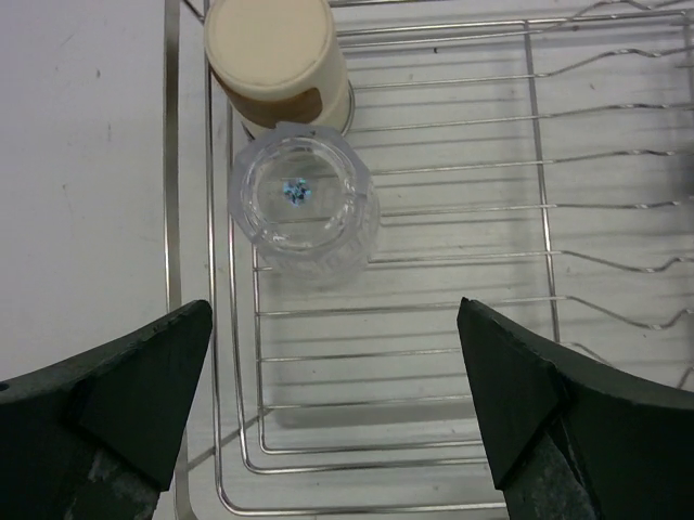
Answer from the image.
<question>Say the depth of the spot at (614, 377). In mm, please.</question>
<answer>82 millimetres.</answer>
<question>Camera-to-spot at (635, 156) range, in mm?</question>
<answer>302 millimetres.</answer>
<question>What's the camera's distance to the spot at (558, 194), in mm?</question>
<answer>300 millimetres.</answer>
